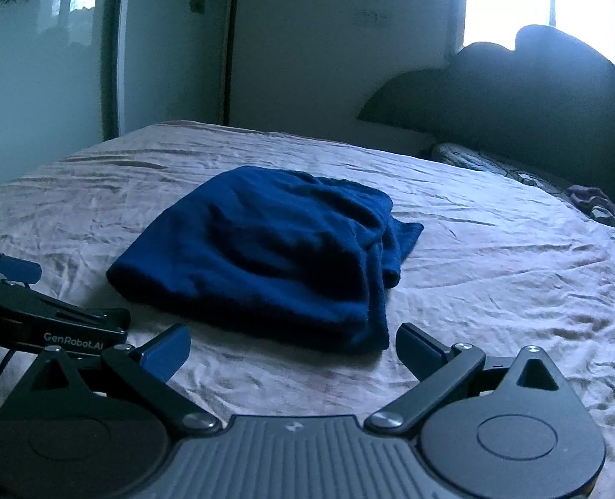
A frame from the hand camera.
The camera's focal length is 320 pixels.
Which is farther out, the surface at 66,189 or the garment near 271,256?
The surface at 66,189.

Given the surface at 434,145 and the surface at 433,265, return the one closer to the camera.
The surface at 433,265.

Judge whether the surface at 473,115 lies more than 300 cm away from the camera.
No.

